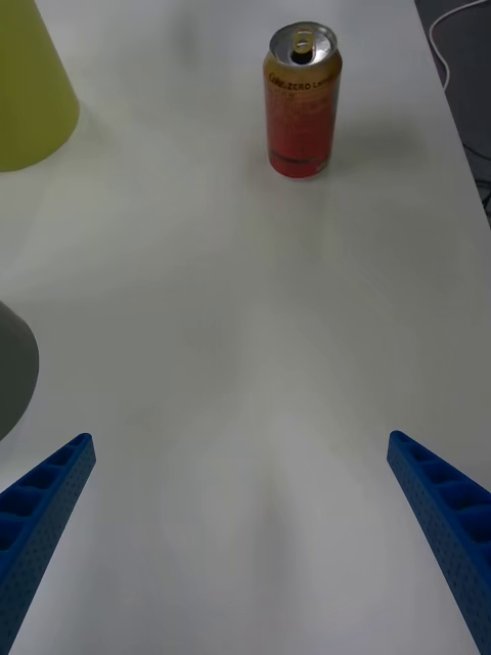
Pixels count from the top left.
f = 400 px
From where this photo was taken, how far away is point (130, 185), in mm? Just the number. 431
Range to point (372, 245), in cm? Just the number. 36.8
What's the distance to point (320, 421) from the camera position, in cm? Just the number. 31.8
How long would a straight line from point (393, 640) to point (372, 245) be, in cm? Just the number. 30.3
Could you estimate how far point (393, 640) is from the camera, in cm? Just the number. 26.5
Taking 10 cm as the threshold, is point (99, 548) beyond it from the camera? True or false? true
